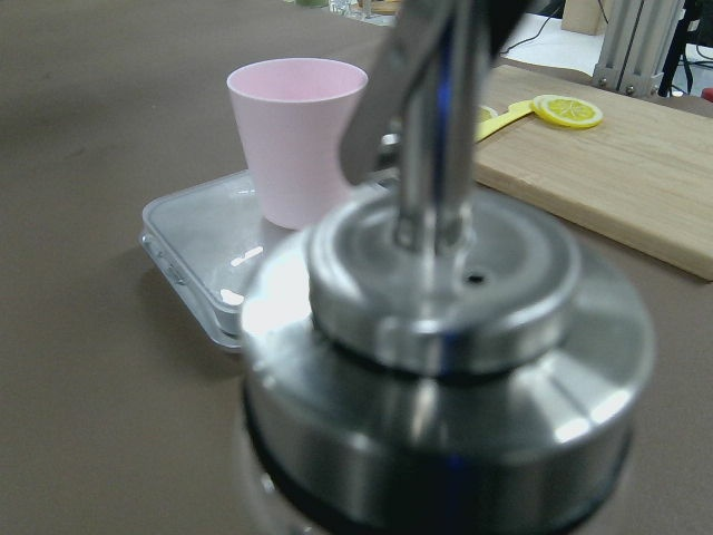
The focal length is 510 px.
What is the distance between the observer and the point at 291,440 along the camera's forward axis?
107 mm

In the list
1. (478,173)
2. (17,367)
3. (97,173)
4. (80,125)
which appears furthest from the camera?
(80,125)

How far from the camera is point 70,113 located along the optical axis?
0.58 m

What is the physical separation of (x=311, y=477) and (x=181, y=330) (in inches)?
8.52

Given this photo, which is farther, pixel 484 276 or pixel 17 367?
pixel 17 367

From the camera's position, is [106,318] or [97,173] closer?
[106,318]

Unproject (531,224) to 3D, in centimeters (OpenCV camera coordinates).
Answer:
(4.6, -1.1, 13.5)

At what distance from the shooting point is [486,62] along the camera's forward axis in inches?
3.92

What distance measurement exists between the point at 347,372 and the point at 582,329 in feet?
0.20

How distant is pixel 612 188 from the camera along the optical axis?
39.3 centimetres

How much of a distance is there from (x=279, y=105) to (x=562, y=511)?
8.28 inches

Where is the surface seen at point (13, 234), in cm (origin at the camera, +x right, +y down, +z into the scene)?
(-25.9, -2.4, 38.7)

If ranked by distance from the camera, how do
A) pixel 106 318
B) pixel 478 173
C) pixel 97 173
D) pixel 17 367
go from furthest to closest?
pixel 97 173, pixel 478 173, pixel 106 318, pixel 17 367

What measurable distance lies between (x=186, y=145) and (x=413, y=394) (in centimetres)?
46.6

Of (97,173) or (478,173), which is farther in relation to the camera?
(97,173)

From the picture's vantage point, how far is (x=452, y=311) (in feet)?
0.35

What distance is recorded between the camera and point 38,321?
1.021 ft

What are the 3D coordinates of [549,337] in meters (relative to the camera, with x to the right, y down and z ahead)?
(0.041, 0.015, 0.111)

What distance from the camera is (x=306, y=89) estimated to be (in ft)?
1.05

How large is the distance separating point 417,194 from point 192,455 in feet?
0.61

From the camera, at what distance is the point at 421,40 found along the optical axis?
0.10 m

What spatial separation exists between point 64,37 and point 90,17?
142 mm

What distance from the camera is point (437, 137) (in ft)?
0.34
